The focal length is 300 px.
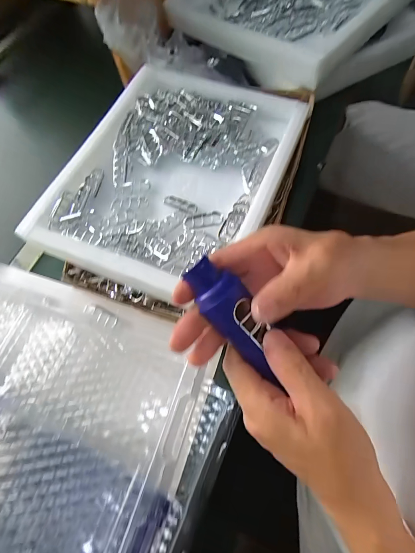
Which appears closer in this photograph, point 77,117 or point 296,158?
point 296,158

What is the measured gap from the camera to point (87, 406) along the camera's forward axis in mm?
301

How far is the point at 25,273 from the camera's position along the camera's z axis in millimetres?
443

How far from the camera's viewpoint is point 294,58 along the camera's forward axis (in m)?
0.479

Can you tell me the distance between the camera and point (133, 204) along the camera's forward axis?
0.409 m

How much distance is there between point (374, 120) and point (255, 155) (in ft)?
2.433

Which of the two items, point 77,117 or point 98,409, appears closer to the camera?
point 98,409

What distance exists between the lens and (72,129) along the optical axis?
70.9 centimetres

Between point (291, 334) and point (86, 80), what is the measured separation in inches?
26.31

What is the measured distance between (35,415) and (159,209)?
0.893ft

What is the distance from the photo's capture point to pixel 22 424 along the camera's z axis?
29.8cm

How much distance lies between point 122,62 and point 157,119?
0.168 meters

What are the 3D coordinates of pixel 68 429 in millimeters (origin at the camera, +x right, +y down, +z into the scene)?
(-135, 149, 293)

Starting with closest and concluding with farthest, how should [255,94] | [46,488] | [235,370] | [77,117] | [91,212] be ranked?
1. [235,370]
2. [46,488]
3. [91,212]
4. [255,94]
5. [77,117]

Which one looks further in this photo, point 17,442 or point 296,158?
point 296,158

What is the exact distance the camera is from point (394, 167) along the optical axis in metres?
0.884

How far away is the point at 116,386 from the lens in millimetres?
308

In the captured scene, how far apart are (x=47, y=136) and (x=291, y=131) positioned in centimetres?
59.1

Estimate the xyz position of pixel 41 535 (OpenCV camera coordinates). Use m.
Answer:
(-0.141, 0.220, 0.255)

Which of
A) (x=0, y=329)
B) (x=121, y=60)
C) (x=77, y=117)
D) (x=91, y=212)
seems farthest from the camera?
(x=77, y=117)

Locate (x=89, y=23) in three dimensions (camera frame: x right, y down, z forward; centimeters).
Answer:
(-20.4, -44.0, 52.3)

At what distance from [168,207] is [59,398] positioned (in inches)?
10.07

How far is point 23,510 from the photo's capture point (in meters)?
0.262
